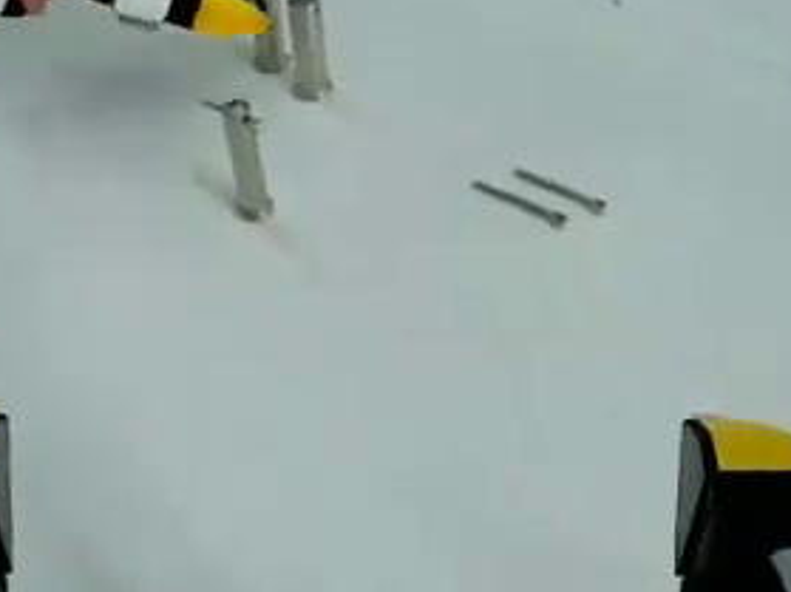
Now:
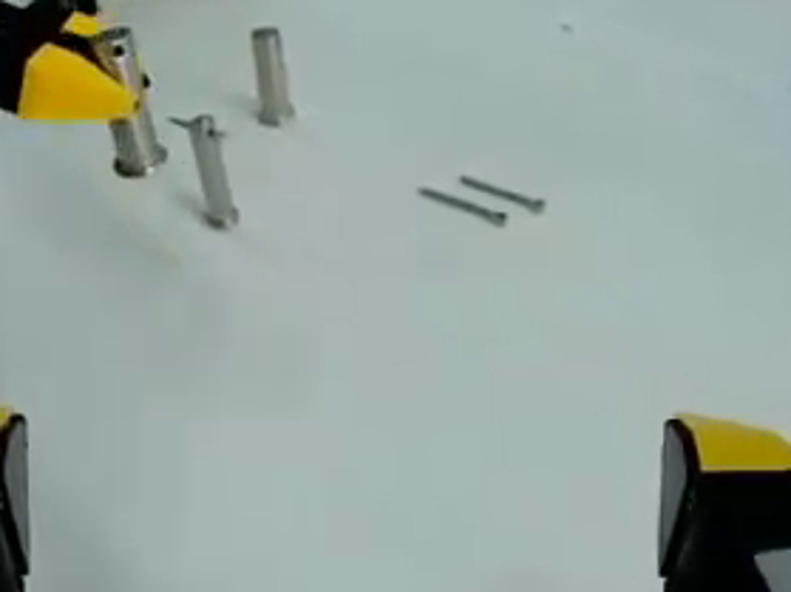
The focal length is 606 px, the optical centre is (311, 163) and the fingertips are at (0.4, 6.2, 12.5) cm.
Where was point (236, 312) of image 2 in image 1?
[267, 306]
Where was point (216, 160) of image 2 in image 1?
[251, 148]
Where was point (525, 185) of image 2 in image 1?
[584, 183]
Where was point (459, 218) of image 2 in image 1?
[511, 216]
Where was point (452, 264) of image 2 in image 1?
[497, 263]
